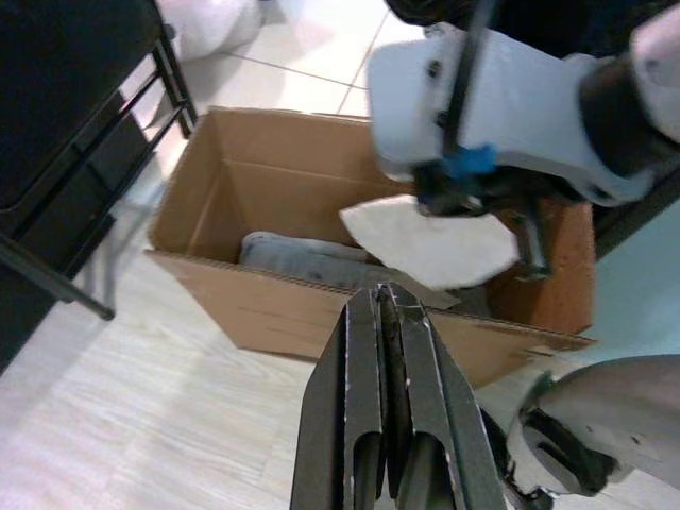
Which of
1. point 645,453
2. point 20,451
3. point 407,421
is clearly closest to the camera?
point 407,421

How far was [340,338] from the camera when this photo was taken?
80 millimetres

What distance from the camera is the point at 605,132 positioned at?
0.175 m

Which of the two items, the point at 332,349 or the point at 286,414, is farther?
the point at 286,414

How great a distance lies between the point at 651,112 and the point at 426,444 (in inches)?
6.41

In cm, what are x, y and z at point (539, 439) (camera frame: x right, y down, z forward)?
(18.5, 17.3, 41.0)

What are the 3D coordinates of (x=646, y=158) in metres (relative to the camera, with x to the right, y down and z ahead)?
(0.122, -0.039, 0.175)

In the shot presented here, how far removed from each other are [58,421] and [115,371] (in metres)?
0.110

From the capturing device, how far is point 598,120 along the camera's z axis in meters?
0.175

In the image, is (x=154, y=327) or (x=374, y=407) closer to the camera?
(x=374, y=407)

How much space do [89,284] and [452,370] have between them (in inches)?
35.82

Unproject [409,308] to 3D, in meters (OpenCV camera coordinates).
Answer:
(0.013, 0.011, 0.087)

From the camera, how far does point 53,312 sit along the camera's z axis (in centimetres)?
81.0

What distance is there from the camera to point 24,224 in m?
0.614

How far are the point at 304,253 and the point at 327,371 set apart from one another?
648mm

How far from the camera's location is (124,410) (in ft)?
2.400

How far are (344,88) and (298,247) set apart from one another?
527 mm

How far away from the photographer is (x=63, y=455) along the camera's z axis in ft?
2.304

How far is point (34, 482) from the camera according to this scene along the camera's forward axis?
26.98 inches

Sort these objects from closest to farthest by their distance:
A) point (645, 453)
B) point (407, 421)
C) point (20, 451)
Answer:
point (407, 421)
point (645, 453)
point (20, 451)

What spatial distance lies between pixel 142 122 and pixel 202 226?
57.2cm

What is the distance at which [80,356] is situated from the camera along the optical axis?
773 mm

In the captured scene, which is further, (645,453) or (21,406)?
(21,406)
